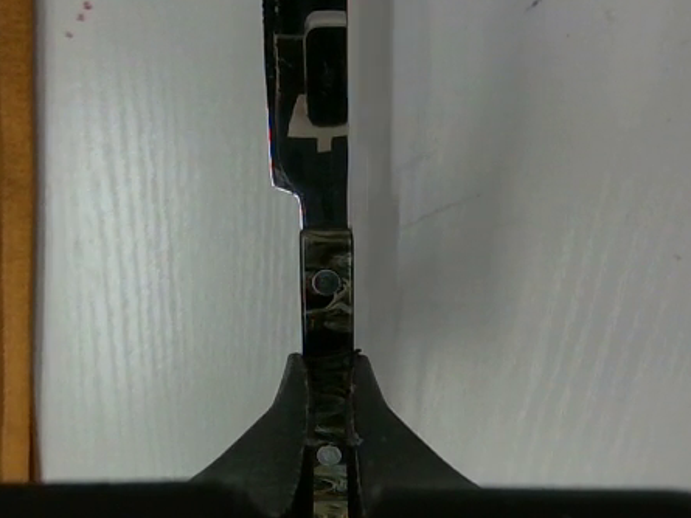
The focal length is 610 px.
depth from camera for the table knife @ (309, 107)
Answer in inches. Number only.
4.4
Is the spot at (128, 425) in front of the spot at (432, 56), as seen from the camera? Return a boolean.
False
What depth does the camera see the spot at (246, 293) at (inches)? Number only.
6.3
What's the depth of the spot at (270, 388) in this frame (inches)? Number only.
6.6
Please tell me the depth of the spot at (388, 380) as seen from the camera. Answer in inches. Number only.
6.5
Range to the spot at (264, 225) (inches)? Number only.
6.0
